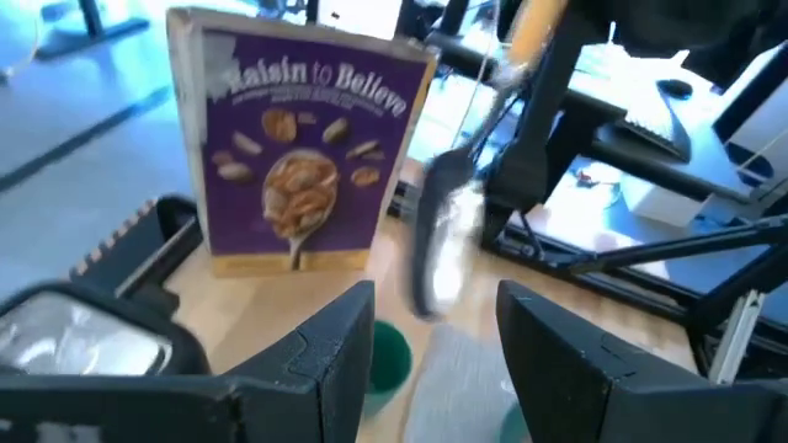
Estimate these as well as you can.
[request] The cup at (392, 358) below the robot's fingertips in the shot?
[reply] yes
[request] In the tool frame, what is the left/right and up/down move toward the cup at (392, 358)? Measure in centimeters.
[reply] 1.6 centimeters left; 20.6 centimeters down
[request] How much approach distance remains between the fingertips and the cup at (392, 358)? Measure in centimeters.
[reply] 23.3 centimeters
